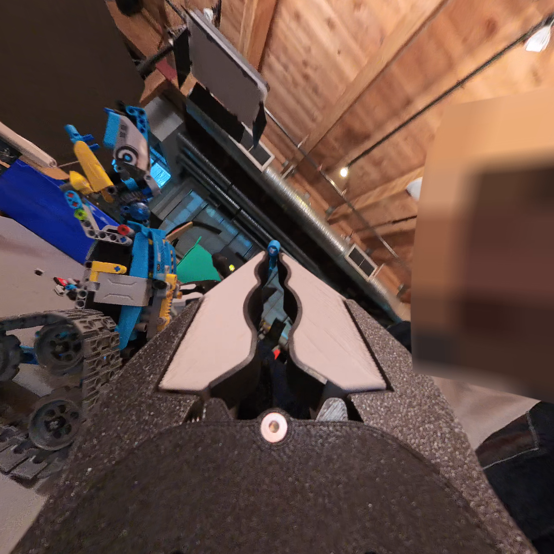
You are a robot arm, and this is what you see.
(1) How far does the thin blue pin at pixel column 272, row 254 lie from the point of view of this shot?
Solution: 14 cm.
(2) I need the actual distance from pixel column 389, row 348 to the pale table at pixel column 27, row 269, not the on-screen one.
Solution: 47 cm.
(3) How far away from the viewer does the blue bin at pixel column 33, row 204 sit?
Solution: 46 cm.
